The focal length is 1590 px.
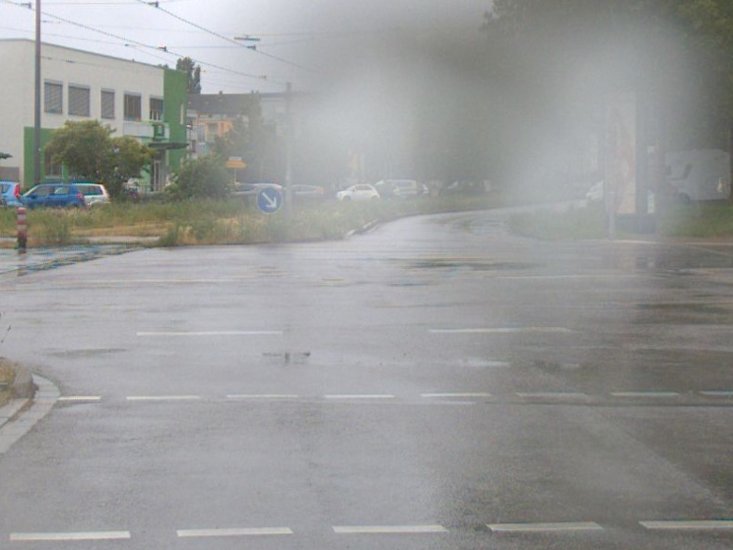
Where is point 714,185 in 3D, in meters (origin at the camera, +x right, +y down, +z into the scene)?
(17.18, -4.23, 79.88)

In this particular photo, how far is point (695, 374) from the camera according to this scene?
12702 millimetres

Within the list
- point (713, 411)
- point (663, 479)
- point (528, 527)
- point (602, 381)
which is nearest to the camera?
point (528, 527)

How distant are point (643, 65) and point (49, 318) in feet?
132

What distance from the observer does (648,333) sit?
16.0m

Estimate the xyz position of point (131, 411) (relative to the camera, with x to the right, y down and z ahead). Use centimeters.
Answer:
(-149, 83, 1010)

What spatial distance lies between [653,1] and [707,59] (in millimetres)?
3140

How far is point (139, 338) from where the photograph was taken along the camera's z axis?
48.7ft

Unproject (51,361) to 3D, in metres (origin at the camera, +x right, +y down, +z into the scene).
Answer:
(-2.57, 0.67, 12.88)

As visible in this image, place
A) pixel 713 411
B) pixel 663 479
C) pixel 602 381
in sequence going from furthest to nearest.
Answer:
1. pixel 602 381
2. pixel 713 411
3. pixel 663 479

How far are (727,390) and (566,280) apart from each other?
10282mm

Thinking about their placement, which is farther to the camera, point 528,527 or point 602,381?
point 602,381

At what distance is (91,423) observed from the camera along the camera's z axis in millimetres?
9854

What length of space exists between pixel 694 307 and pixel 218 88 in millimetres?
19271

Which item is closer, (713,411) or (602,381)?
(713,411)

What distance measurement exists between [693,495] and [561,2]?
141 feet

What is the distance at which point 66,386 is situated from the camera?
11448mm

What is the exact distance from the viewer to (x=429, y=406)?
1075 centimetres

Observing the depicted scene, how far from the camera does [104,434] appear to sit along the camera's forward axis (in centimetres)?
935

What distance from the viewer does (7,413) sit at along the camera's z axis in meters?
10.3

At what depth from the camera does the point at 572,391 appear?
11.6m

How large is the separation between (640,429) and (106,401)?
3478 millimetres
